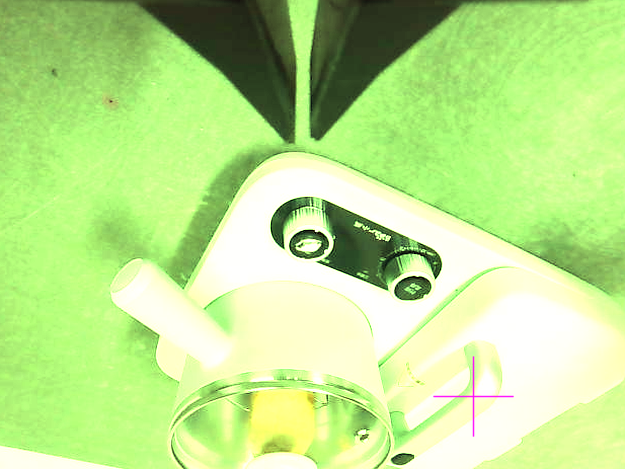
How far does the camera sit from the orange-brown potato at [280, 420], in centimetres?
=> About 32 centimetres
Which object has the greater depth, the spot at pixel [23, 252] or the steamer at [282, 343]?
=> The spot at pixel [23, 252]
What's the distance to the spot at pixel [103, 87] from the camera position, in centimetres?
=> About 31 centimetres
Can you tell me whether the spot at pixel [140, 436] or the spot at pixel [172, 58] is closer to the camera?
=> The spot at pixel [172, 58]
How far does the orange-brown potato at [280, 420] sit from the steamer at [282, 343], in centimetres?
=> About 6 centimetres
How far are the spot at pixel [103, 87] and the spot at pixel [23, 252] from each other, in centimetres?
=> About 18 centimetres
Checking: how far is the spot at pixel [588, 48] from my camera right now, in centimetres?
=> About 30 centimetres
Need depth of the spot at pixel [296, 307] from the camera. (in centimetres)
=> About 33 centimetres
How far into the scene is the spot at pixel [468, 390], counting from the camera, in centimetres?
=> About 33 centimetres
